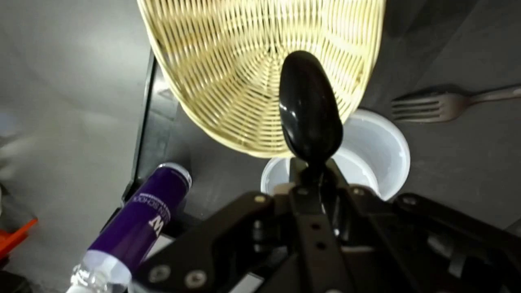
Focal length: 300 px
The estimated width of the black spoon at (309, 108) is 0.03 m.
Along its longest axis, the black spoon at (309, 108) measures 0.06 m.
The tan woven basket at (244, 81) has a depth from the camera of 0.28 m.
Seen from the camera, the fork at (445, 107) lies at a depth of 0.25 m.
